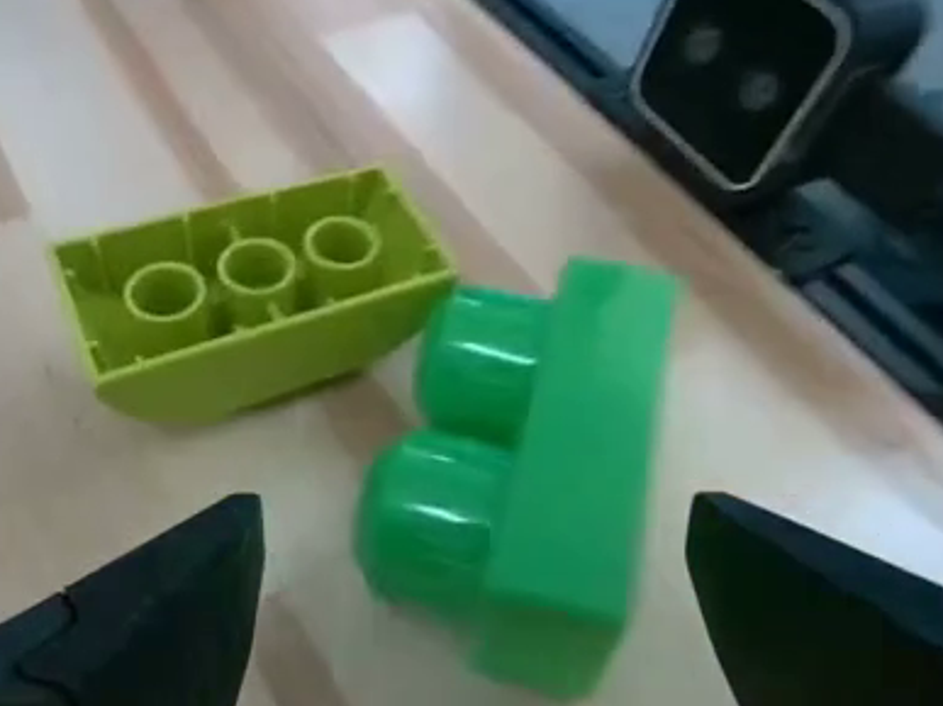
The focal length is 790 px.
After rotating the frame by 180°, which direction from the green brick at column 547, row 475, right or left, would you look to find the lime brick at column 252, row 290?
Right

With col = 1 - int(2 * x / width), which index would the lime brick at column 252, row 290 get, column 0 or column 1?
Column 1

